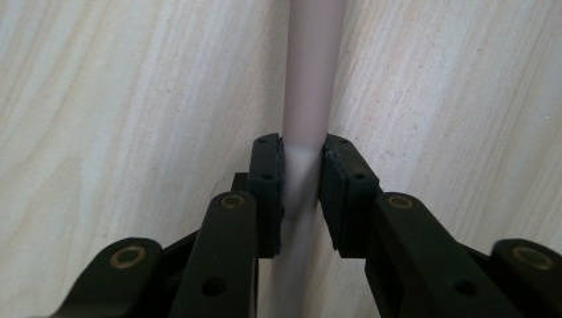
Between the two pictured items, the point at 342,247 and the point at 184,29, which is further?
the point at 184,29

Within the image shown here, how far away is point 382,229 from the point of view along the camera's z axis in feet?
0.226

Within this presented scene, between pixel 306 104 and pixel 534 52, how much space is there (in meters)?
0.109

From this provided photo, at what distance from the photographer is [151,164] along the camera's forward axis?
0.389 ft

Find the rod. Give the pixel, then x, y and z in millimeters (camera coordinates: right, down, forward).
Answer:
[312,68], at (9, -25, 79)

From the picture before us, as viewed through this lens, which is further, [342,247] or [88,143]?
[88,143]

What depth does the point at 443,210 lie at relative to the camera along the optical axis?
120mm

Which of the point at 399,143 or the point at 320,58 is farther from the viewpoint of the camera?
the point at 399,143

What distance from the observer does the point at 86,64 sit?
0.385ft

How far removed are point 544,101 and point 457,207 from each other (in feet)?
0.189

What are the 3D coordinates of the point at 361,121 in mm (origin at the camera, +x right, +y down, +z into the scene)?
(33, -16, 120)

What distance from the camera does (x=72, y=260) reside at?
118mm

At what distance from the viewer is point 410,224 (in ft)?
0.213

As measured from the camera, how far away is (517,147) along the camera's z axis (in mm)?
121

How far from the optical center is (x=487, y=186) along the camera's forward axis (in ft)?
0.396

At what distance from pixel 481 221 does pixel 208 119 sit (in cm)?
12.2

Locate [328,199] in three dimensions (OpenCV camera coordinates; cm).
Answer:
(1.5, 1.3, 9.1)

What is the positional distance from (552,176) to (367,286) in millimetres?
91
